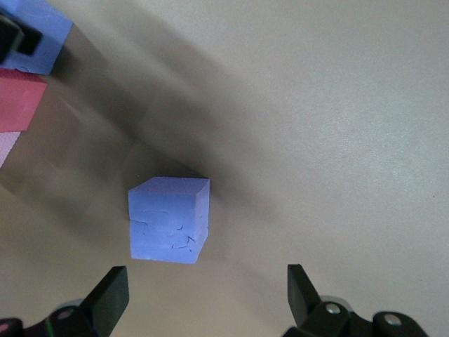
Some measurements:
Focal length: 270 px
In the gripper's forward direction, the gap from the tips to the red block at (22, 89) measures 4 inches.
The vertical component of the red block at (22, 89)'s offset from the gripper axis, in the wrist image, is 5 inches up.
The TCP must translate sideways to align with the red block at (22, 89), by 7 inches left.
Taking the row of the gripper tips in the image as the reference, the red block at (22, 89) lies above it.
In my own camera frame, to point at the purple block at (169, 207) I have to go up.
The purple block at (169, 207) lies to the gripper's left.
